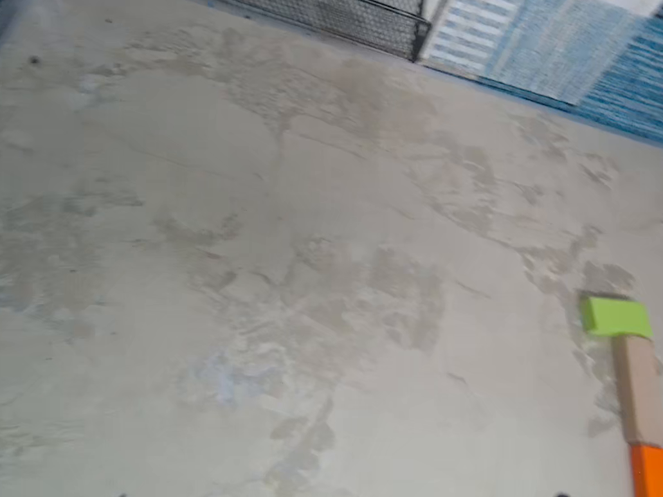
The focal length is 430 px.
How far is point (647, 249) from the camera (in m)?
0.456
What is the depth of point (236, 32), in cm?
43.7
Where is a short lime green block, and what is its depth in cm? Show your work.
Pixel: (610, 317)
Endpoints: (581, 315), (648, 318)
Apparent span = √((648 − 581)² + (318 − 315)²) = 67 px
Real span ≈ 6.5 cm
Depth = focal length × real span / apparent span = 430 × 6.5 / 67 = 41.7 cm
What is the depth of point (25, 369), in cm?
28.8
